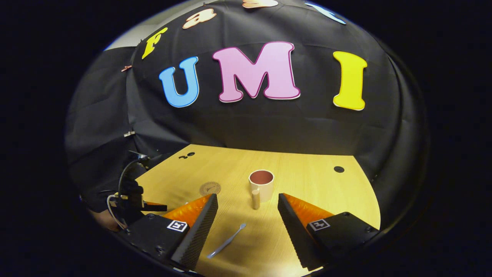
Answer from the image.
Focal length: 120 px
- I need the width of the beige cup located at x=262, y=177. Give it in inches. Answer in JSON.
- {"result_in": 2.5}
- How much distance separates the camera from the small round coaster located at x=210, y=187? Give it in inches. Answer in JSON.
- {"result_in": 17.6}
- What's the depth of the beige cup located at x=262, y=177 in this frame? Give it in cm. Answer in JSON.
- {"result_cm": 39.1}
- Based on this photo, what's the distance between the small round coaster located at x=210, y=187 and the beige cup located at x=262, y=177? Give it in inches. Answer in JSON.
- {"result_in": 8.5}
